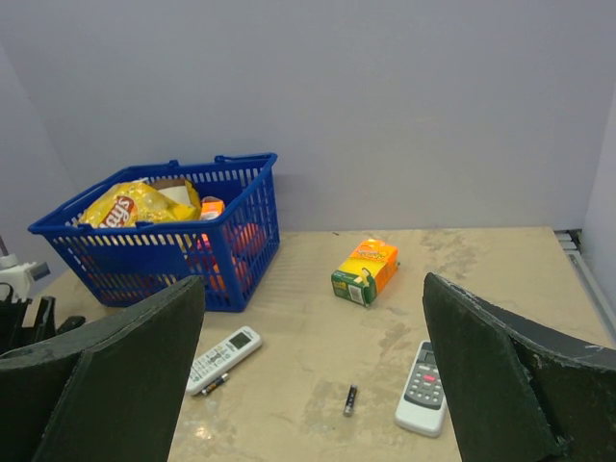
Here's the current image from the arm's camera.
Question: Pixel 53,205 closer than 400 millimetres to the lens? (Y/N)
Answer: N

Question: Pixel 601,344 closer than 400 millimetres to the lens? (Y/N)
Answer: N

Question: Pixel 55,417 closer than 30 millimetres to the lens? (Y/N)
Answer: N

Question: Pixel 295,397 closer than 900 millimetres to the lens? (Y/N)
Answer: Y

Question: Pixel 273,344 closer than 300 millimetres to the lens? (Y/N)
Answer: N

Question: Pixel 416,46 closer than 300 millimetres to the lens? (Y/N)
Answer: N

